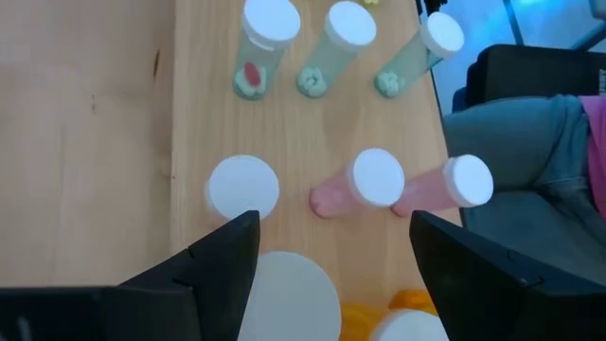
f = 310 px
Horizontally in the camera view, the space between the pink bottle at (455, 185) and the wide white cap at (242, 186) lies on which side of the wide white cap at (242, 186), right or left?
right

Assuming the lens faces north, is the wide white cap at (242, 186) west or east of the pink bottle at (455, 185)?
west

